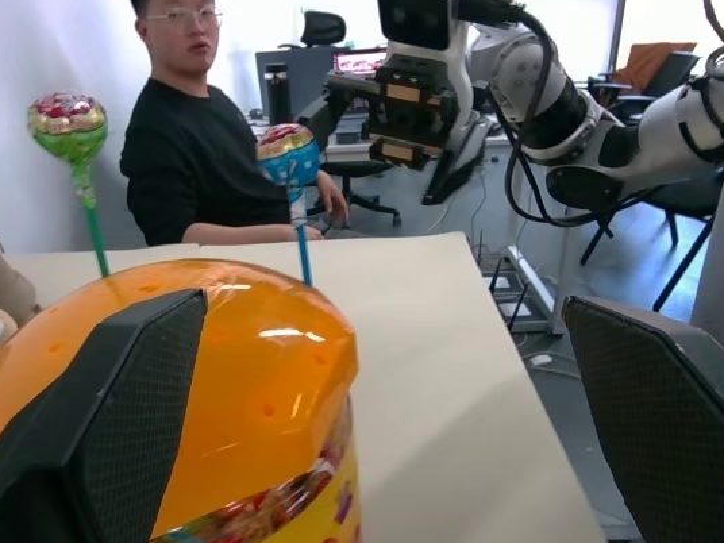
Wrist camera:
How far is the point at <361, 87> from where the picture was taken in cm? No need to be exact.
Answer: 34
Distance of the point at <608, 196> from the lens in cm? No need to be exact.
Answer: 44
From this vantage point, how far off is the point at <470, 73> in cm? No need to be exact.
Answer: 40
